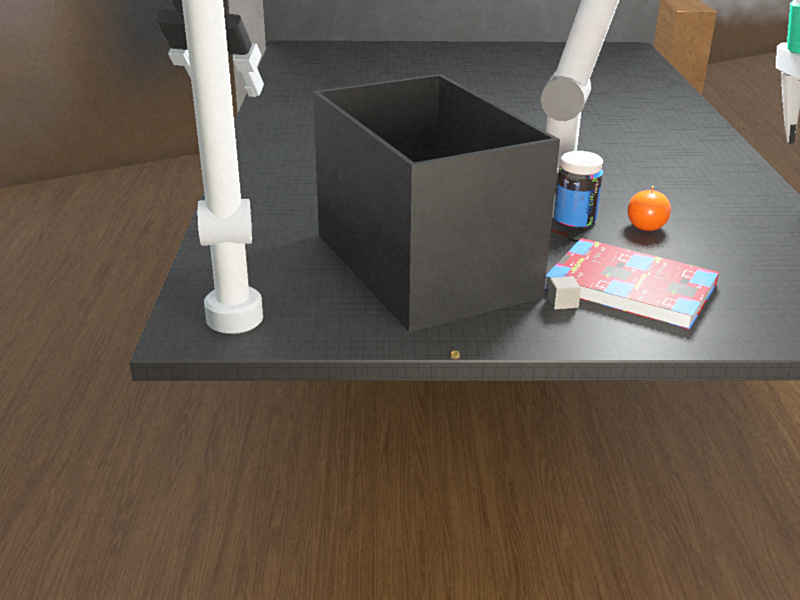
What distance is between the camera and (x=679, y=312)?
1.128 metres

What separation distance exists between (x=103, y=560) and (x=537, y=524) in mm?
822

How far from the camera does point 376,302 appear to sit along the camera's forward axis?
1.182 metres

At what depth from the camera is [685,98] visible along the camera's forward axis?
1945 mm

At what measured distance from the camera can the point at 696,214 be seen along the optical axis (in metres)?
1.429

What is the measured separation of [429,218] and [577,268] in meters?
0.274

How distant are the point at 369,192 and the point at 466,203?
0.452ft

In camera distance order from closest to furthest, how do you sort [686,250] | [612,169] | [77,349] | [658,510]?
1. [686,250]
2. [612,169]
3. [658,510]
4. [77,349]

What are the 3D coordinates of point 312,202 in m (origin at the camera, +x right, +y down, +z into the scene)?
(-0.141, -0.157, 1.456)

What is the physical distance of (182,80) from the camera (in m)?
3.302

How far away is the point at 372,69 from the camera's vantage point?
6.938 ft

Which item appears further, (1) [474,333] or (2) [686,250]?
(2) [686,250]

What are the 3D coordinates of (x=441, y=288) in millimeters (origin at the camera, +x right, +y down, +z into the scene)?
(51, -14, 1111)

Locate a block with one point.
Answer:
(564, 292)

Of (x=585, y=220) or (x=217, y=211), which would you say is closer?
(x=217, y=211)

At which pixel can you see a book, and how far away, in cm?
(637,282), 119.3 cm

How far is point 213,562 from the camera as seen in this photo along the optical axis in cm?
166.9

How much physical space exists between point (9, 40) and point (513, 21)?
170.1 centimetres

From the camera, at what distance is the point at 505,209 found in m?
1.099
